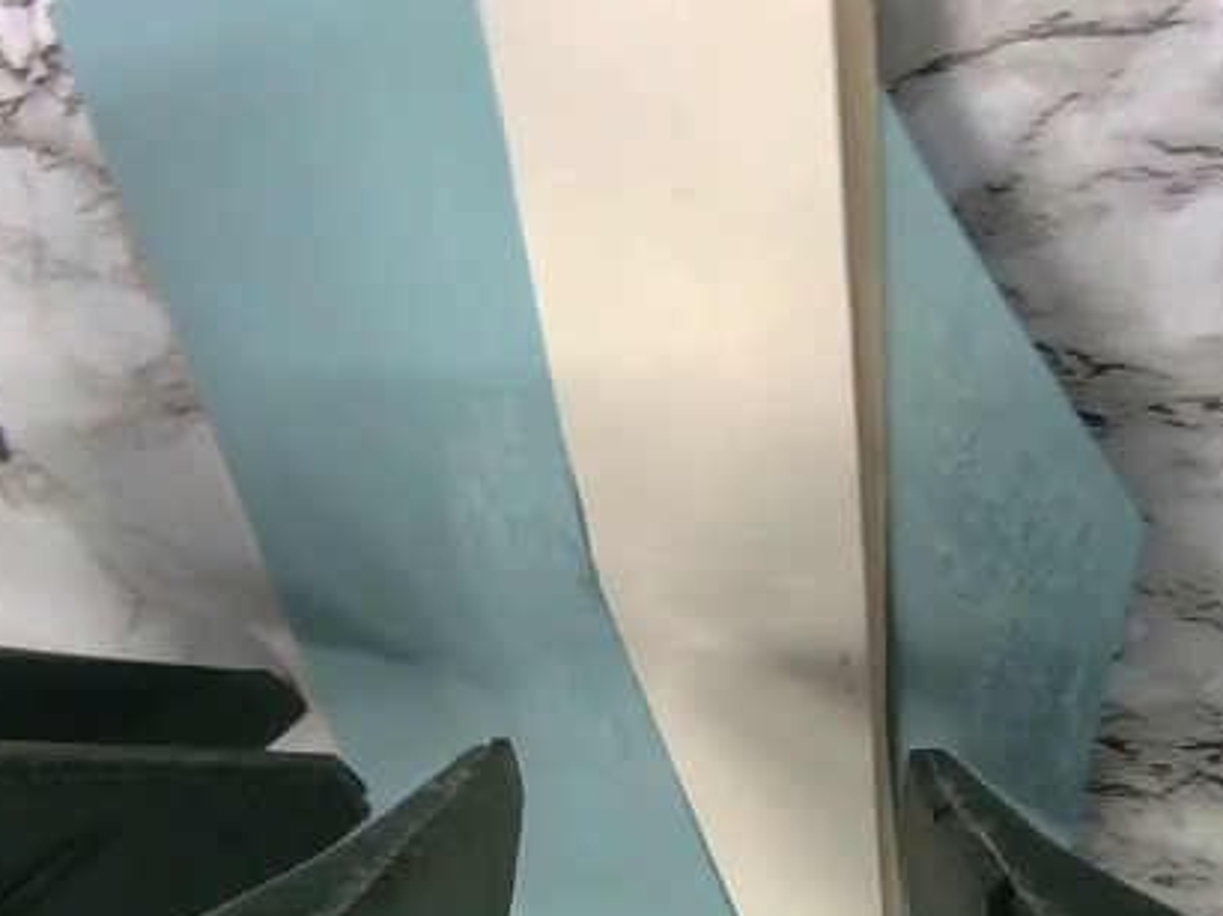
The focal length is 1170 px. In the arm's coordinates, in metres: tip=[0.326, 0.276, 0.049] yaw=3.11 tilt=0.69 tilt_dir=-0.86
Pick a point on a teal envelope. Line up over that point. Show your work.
Teal envelope: pixel (281, 73)
Spot straight below the gripper: (808, 693)
Gap right in the picture ~ -0.092 m
Gap up in the picture ~ 0.087 m
Picture right, in the arm's axes = (cos(yaw), sin(yaw)) = (cos(3.11), sin(3.11)) = (-1.000, 0.032)
Picture up, in the arm's axes = (-sin(yaw), cos(yaw)) = (-0.032, -1.000)
Move = gap right * picture right + gap up * picture up = -0.092 * (-1.000, 0.032) + 0.087 * (-0.032, -1.000) = (0.089, -0.090) m
New position = tip + move = (0.326, 0.276) + (0.089, -0.090) = (0.415, 0.186) m
Distance to move = sqrt(0.089**2 + (-0.090)**2) = 0.127 m
Lined up already (within 0.02 m)? 0.127 >= 0.02, so no
